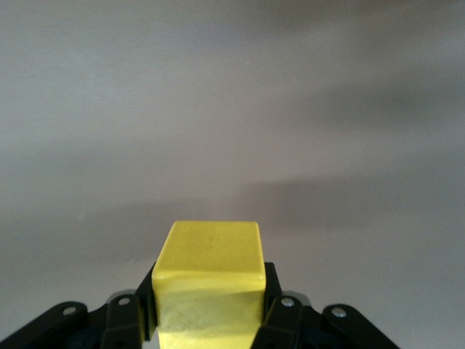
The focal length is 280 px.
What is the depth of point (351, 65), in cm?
23.4
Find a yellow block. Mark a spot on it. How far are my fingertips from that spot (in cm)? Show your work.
Where the fingertips would meet: pixel (215, 278), depth ≈ 16.4 cm
Yellow block: pixel (208, 280), depth ≈ 12.1 cm
Forward = object depth − fingertip depth = 12.1 − 16.4 = -4.3 cm
Right of the fingertips ≈ 0.0 cm
Down from the fingertips ≈ -1.5 cm
Total distance = √(forward² + right² + down²) = √((-4.3)² + 0.0² + (-1.5)²) = 4.6 cm
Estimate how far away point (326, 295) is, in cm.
30.5
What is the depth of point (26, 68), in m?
0.24
